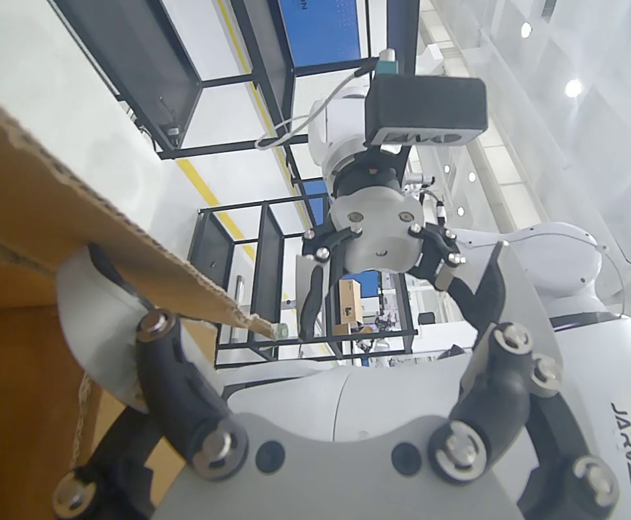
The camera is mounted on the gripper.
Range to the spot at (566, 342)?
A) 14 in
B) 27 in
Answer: A
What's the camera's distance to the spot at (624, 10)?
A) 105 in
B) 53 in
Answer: A
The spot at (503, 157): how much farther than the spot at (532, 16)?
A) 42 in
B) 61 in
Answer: A
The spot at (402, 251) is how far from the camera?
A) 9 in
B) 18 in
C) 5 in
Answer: A
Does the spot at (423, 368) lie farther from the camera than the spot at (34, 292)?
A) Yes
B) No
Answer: A
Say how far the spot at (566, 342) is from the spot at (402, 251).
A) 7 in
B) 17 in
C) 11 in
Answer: C
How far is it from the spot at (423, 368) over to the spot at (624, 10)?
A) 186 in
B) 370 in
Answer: A
